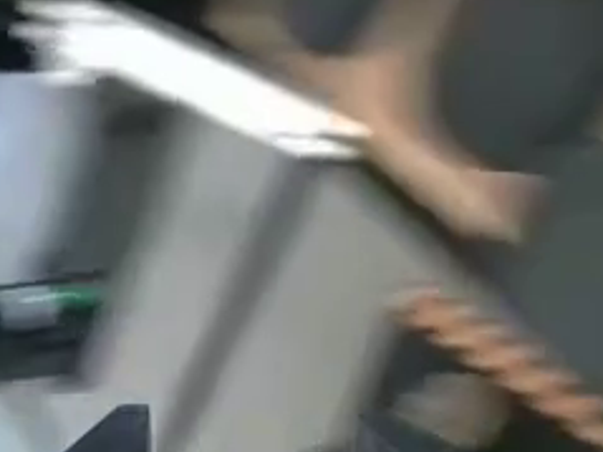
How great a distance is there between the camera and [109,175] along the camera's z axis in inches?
20.36

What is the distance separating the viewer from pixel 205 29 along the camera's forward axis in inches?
16.88

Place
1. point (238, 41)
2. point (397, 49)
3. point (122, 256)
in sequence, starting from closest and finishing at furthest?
point (397, 49)
point (238, 41)
point (122, 256)

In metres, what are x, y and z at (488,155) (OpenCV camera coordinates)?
(0.068, -0.025, 0.317)

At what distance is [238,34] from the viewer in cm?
41.0

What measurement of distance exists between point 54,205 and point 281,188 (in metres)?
0.216

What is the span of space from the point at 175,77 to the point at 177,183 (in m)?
0.104

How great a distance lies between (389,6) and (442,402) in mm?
164

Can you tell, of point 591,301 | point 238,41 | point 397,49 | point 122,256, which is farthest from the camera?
point 122,256

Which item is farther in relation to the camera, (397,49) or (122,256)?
(122,256)

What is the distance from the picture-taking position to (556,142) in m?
0.301

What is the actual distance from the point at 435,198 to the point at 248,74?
0.383 feet

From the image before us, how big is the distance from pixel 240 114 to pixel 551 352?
0.189 m

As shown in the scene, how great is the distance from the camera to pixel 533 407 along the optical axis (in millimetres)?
313

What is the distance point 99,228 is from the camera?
1.734 ft

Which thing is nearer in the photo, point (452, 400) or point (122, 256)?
point (452, 400)

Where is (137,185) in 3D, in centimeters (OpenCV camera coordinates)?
(-10.2, -2.5, 50.1)

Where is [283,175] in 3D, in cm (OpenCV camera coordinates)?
(-1.0, -2.5, 42.5)

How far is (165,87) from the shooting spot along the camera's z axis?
0.399m

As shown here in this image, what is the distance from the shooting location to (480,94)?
0.317 metres

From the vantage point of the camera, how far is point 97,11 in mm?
398

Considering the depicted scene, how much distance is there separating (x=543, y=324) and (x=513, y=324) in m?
0.013

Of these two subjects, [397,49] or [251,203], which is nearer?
[397,49]
